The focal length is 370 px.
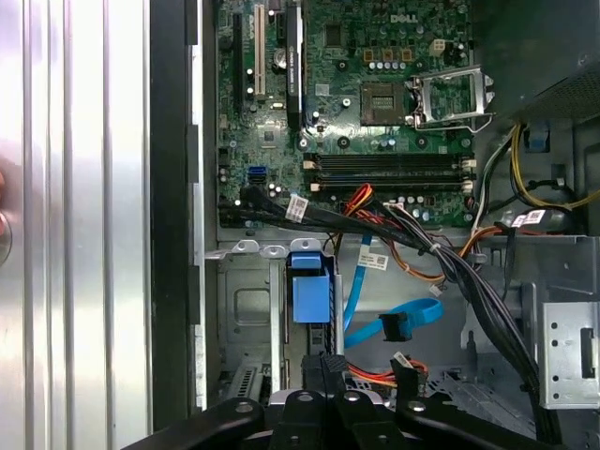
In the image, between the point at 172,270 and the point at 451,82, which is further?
the point at 451,82

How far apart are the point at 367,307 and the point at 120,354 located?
0.250m

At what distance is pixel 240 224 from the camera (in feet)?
1.156

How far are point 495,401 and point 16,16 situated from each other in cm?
58.0

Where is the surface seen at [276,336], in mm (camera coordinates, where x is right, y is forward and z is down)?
(-12, 213, 61)

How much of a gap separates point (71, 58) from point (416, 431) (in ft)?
1.438

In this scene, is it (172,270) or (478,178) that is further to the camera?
(478,178)

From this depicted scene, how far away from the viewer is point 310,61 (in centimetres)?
35.8

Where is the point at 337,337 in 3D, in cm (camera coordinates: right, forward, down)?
(2.4, 22.1, 6.5)

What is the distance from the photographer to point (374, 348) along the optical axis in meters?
0.369

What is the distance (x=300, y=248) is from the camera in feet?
0.695

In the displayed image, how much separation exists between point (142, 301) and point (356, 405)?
0.312m

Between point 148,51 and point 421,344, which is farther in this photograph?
point 421,344

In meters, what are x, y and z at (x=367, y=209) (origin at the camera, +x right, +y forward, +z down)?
(0.059, 0.314, -0.017)

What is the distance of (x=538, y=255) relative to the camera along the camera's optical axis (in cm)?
26.4

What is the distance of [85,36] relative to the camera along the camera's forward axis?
0.372 m

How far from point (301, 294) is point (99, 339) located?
0.864 feet

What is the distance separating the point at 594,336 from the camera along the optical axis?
21.0cm

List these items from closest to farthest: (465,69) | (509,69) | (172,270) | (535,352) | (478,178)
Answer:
1. (172,270)
2. (535,352)
3. (509,69)
4. (465,69)
5. (478,178)

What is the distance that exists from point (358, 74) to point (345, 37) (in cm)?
3.9

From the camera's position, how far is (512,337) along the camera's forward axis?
0.825 feet

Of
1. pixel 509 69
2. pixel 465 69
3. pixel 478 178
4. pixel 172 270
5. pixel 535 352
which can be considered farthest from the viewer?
pixel 478 178

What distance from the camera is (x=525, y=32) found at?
0.287 metres
